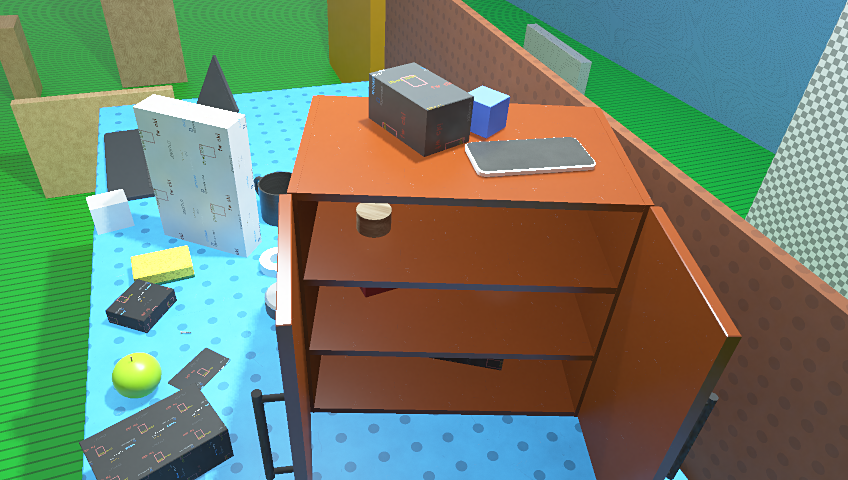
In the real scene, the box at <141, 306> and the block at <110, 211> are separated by 28.3 centimeters, point to point.
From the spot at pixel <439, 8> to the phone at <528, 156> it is 80.0 centimeters.
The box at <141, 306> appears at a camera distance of 105.4 centimeters.
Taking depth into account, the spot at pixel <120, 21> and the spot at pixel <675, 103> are 314.9 centimeters apart.
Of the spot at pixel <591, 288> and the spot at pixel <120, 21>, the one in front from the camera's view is the spot at pixel <591, 288>.
